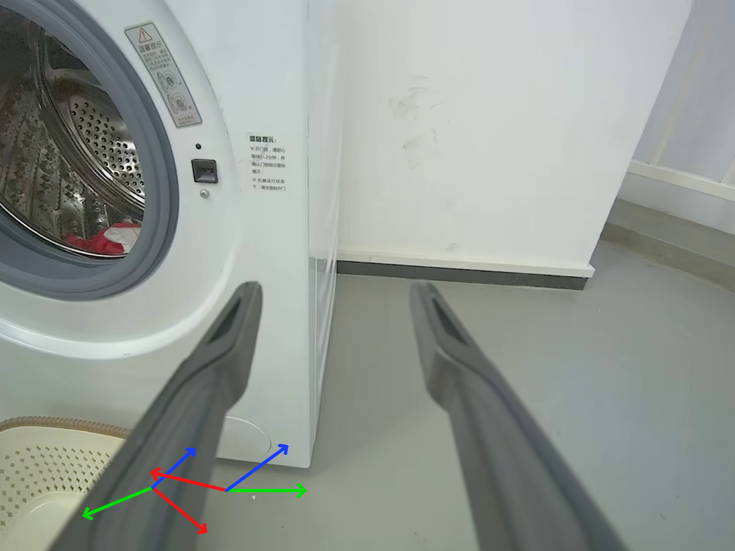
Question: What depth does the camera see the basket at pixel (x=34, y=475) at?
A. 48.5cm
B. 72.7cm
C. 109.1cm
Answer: A. 48.5cm

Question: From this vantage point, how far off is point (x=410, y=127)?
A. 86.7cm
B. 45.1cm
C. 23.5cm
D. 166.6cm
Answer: A. 86.7cm

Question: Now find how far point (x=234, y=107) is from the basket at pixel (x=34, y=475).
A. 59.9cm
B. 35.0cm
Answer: A. 59.9cm

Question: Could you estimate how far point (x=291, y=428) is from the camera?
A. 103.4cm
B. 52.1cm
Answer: B. 52.1cm

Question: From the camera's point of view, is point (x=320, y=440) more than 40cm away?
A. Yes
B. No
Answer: A. Yes

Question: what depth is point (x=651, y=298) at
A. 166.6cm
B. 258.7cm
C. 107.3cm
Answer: C. 107.3cm

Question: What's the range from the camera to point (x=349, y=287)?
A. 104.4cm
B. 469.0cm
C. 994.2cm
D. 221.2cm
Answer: A. 104.4cm

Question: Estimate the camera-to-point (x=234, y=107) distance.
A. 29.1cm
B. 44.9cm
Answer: A. 29.1cm

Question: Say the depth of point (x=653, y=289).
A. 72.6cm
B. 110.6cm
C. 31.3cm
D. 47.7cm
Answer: B. 110.6cm

